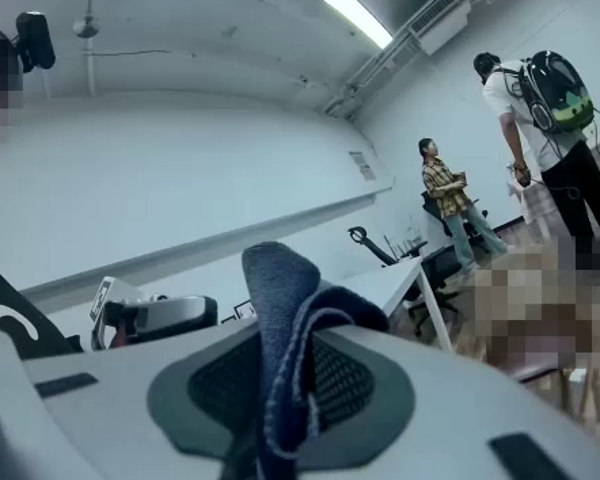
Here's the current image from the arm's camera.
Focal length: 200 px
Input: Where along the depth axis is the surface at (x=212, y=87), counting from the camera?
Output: 1.72 metres
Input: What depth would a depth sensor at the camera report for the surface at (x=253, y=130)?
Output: 1.95 metres
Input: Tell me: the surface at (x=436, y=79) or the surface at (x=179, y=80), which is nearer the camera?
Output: the surface at (x=179, y=80)
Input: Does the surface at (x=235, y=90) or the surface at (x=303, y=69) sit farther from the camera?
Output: the surface at (x=303, y=69)
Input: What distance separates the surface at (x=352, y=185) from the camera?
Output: 2.66 metres
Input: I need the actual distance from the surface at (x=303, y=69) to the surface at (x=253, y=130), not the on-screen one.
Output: 1.23 metres
